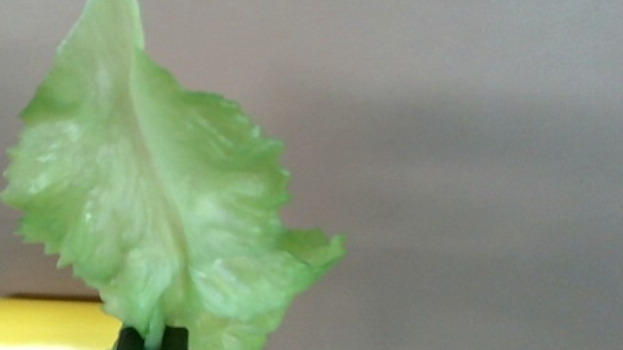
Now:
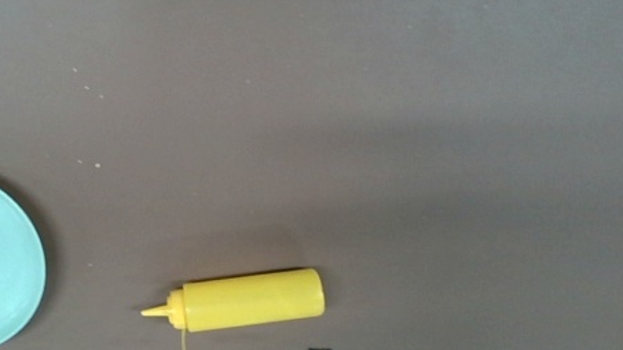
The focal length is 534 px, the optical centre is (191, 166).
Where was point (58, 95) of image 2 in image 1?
out of view
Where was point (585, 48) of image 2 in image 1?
out of view
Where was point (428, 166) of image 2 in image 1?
[444, 160]
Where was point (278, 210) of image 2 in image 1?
hidden
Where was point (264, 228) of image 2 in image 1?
hidden
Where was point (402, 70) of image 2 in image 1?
out of view
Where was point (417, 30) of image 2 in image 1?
out of view
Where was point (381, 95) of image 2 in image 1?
[375, 10]
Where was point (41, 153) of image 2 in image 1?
out of view
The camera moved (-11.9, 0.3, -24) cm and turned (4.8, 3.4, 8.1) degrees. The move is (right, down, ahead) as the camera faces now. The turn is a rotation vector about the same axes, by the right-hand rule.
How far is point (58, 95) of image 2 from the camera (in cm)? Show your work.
Match in image 1: out of view, so can't triangulate
Depth by eye ~ 51.5 cm
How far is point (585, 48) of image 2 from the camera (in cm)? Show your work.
Match in image 1: out of view, so can't triangulate
Depth by eye ~ 50.9 cm
